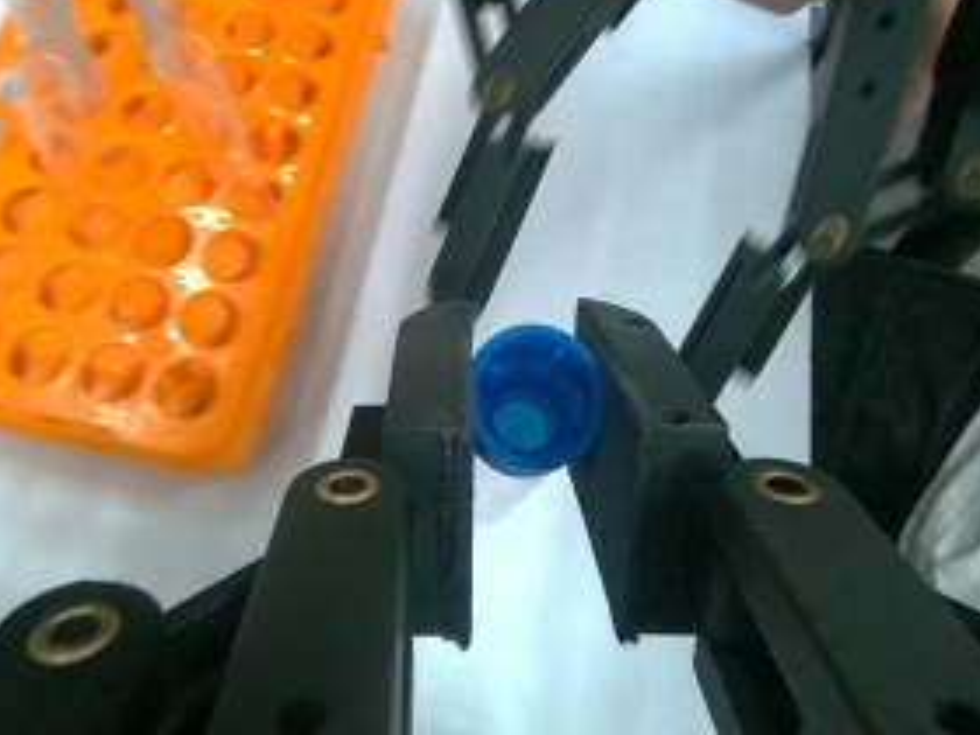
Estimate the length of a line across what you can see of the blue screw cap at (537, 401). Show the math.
True span ~ 1.9 cm
Edge pixels: (537, 323), (537, 474)
Span in the image = 474 - 323 = 151 px
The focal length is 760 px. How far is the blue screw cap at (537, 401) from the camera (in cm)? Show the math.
Distance = focal length * true span / span in the image = 760 * 1.9 / 151 = 9.6 cm
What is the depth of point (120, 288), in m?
0.233
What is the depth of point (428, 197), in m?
0.312
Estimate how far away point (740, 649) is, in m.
0.071
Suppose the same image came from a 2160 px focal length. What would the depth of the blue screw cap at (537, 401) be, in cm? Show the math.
Distance = focal length * true span / span in the image = 2160 * 1.9 / 151 = 27.2 cm
